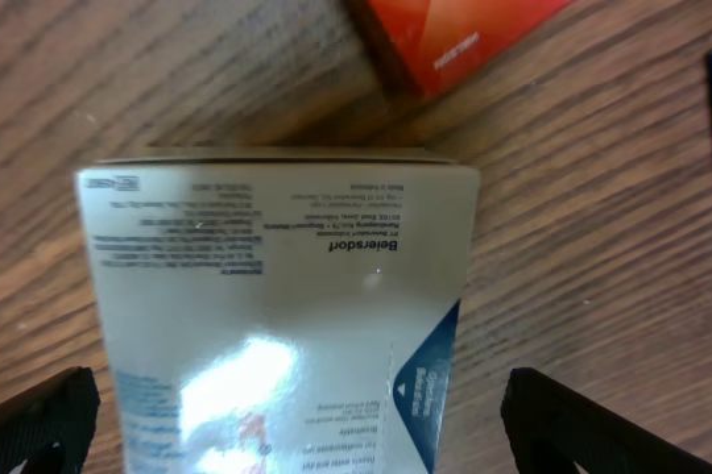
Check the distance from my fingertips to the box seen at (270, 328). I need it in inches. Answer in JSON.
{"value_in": 0.6}
